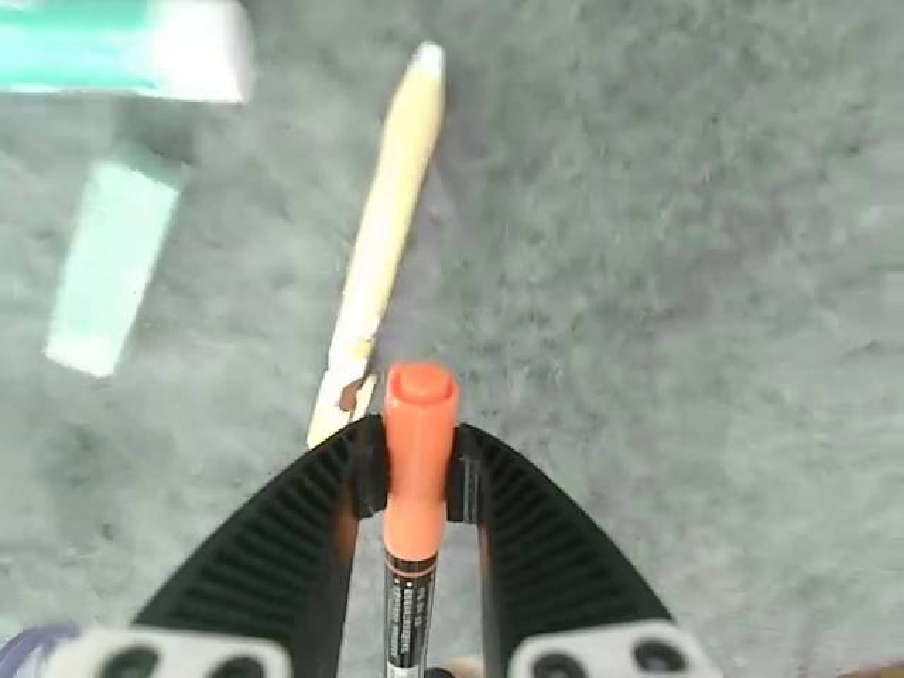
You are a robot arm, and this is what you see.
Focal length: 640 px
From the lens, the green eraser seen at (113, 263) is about 16.2 centimeters away.
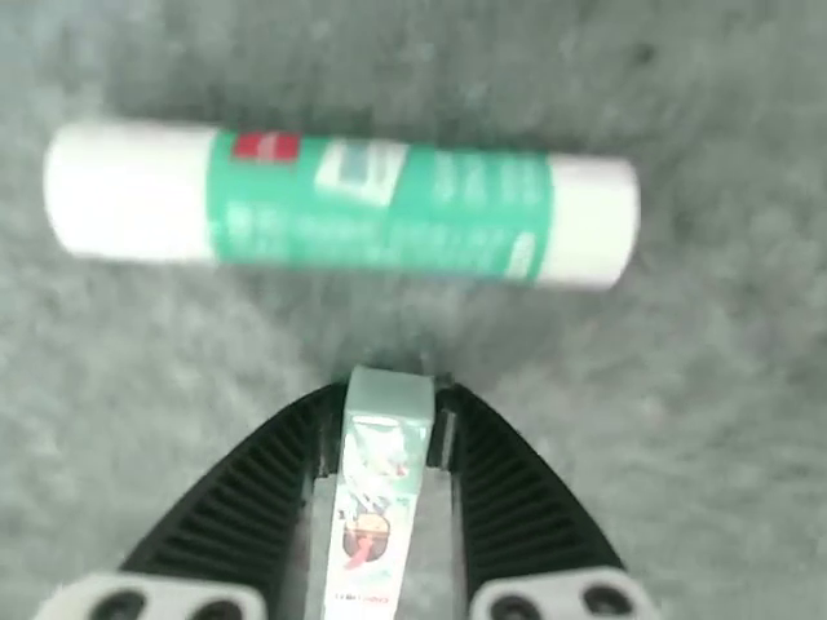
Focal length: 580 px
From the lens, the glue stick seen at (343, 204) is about 8.7 centimeters away.
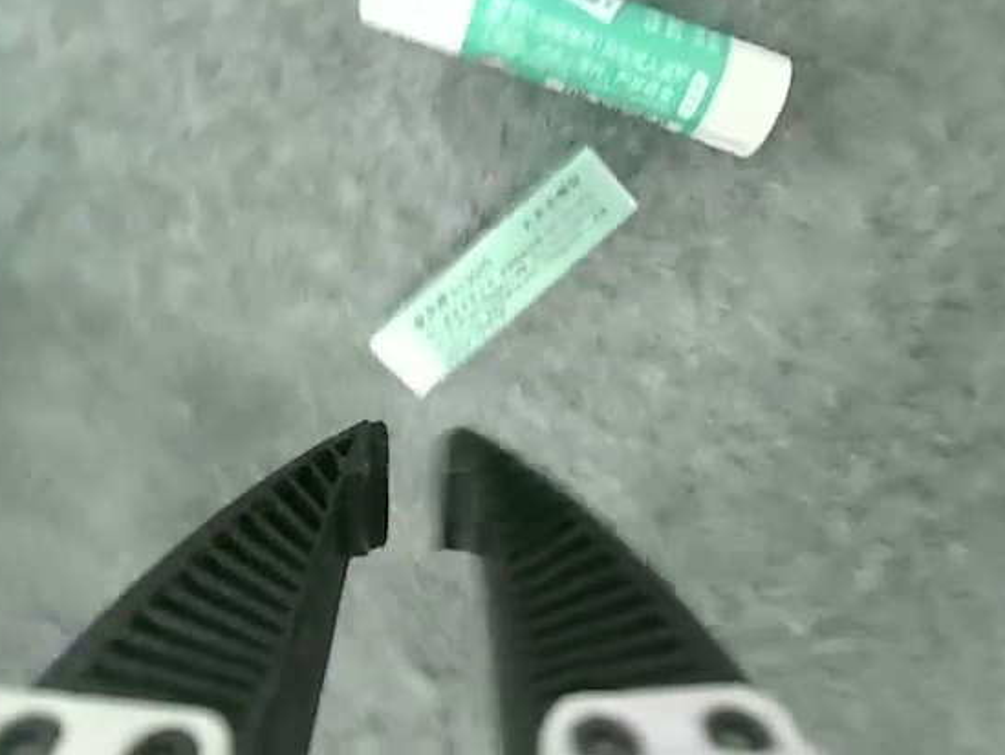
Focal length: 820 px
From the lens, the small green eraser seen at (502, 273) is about 16.6 centimeters away.
